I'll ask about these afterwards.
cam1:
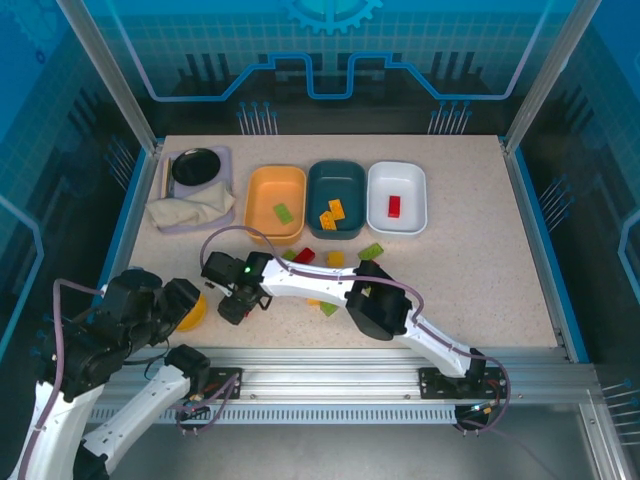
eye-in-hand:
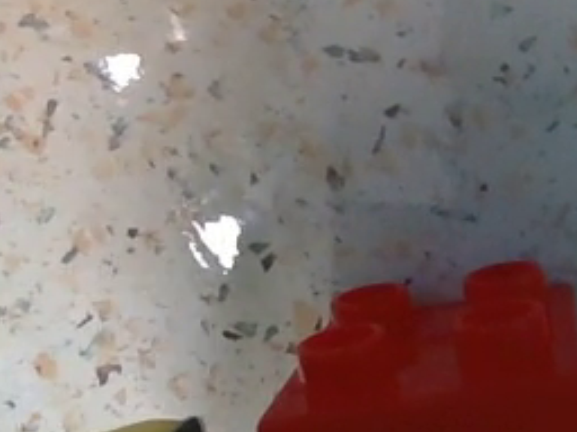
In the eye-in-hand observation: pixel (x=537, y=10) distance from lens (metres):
0.101
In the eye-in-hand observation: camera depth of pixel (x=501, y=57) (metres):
0.104
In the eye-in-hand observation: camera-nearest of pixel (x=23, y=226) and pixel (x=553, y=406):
pixel (x=553, y=406)
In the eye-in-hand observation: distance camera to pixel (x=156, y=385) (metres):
0.125
